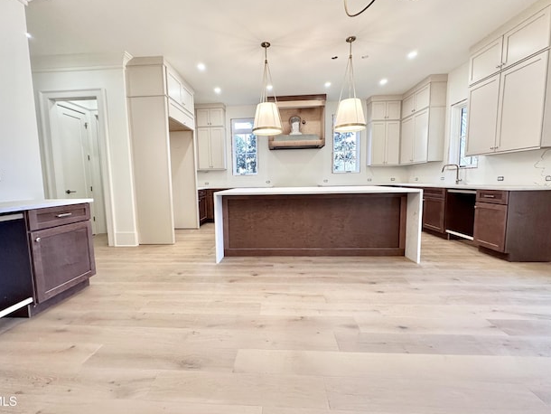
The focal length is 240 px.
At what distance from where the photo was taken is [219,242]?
3036 millimetres

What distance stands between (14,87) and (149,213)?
206 centimetres

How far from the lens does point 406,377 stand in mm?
1228

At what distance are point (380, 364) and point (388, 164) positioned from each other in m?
5.14

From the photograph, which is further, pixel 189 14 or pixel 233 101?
pixel 233 101

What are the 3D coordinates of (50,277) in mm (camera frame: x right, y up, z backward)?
(-1796, -564, -1892)

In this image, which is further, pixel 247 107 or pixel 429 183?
pixel 247 107

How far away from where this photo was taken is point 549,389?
1153mm

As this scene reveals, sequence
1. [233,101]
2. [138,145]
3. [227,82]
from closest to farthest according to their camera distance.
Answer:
[138,145] < [227,82] < [233,101]

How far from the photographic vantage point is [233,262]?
9.74 ft

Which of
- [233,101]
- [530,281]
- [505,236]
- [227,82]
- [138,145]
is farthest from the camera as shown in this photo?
[233,101]

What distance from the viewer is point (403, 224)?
121 inches

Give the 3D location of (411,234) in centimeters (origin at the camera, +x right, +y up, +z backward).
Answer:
(166, -34, -296)

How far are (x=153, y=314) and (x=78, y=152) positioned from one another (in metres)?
3.88

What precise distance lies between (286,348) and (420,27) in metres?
3.80

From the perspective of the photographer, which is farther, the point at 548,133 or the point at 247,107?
the point at 247,107

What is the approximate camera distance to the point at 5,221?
5.72 feet

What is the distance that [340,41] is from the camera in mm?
3171

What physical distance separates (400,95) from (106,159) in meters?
5.97

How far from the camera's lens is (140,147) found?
3.62m

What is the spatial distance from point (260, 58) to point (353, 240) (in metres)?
2.99

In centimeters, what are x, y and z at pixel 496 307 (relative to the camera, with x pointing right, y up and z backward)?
(169, -77, -187)

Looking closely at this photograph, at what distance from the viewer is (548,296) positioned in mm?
2046
